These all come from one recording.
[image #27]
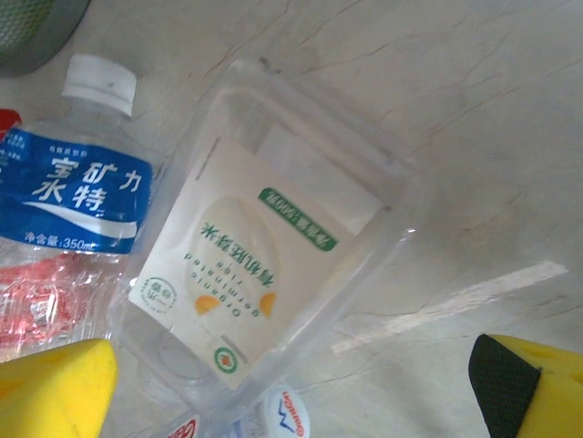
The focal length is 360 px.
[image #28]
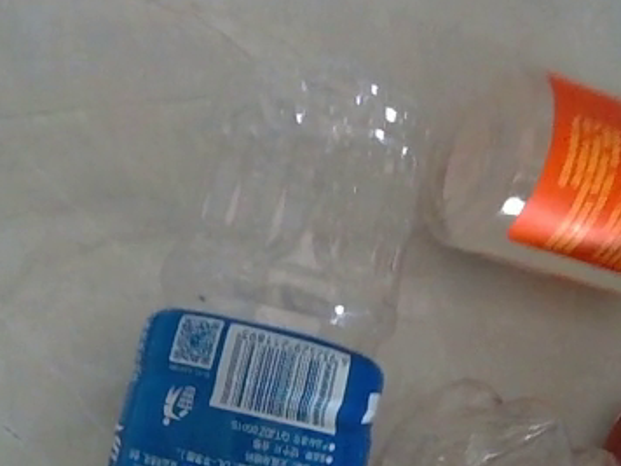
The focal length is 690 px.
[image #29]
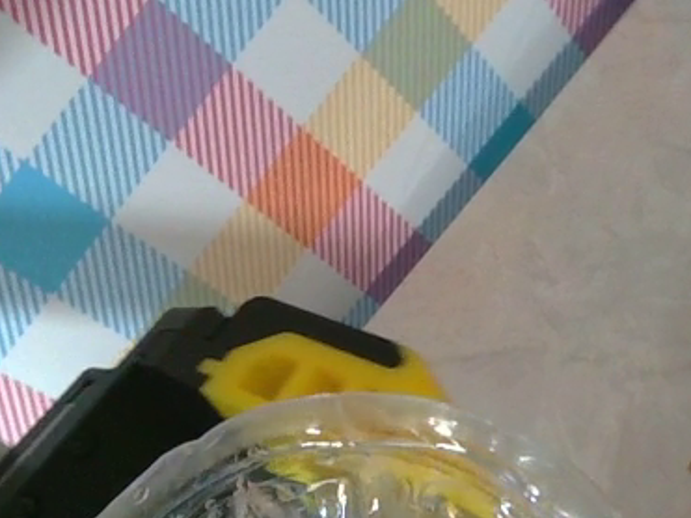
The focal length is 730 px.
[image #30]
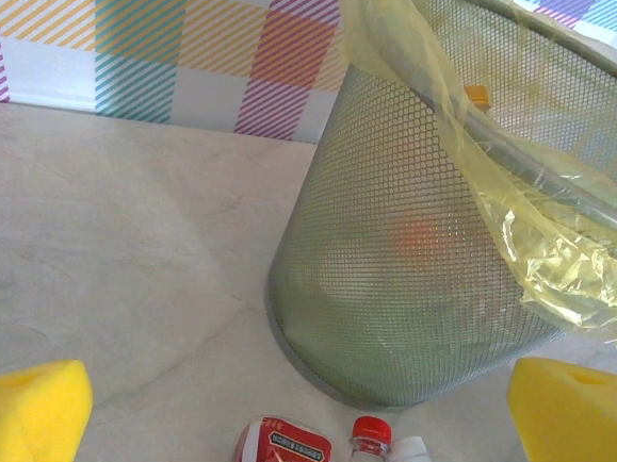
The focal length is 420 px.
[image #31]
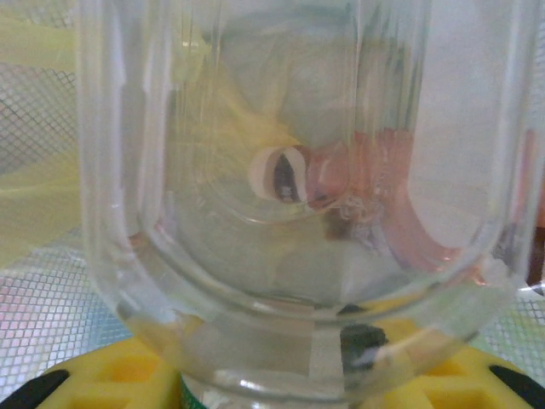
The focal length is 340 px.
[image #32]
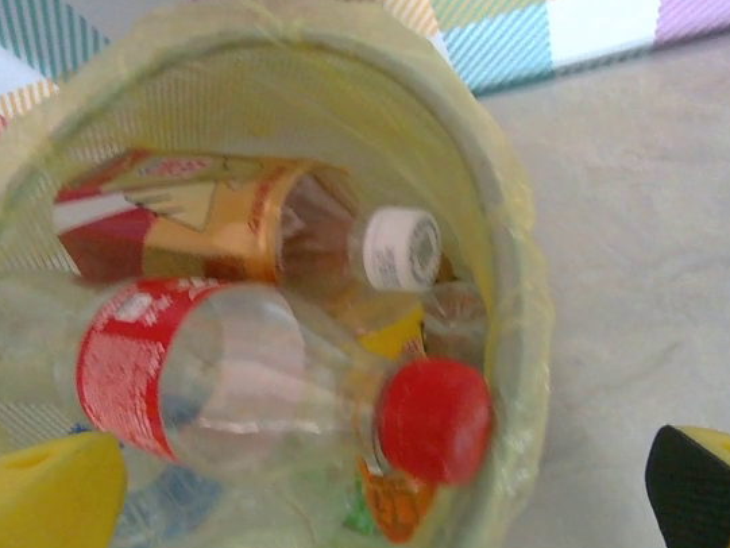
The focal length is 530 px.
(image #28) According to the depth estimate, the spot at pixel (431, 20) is 26 centimetres from the camera.
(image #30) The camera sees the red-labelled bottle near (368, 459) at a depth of 32 centimetres.
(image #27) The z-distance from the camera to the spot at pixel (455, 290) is 15 centimetres.
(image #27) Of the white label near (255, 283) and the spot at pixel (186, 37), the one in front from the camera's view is the white label near (255, 283).
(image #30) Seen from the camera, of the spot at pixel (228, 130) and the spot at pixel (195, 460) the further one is the spot at pixel (228, 130).
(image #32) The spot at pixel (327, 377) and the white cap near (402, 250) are 5 centimetres apart.
